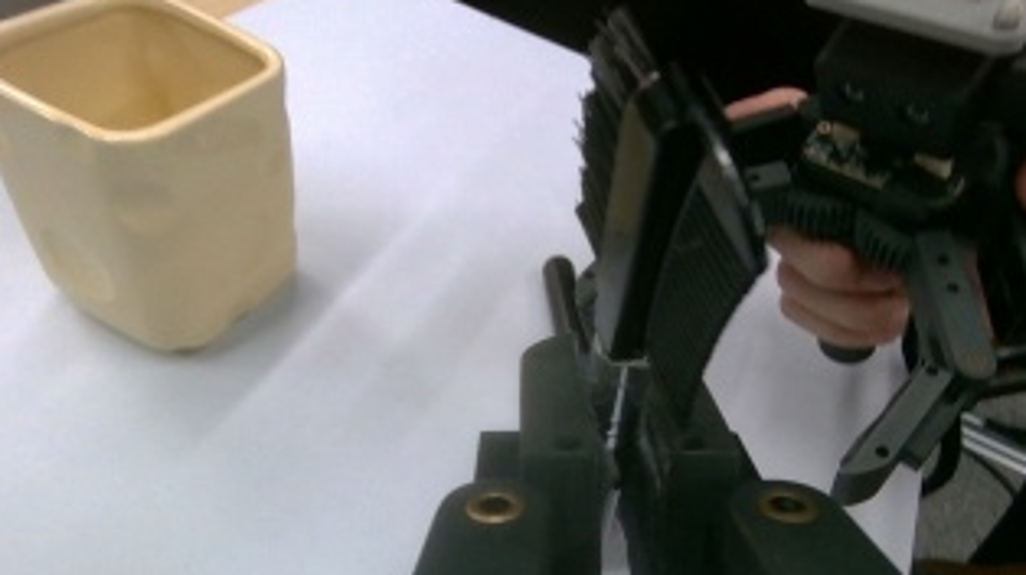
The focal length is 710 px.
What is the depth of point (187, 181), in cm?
23.6
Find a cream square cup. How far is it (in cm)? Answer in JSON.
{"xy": [122, 89], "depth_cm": 28.4}
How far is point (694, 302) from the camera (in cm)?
7.3
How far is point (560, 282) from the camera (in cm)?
35.0
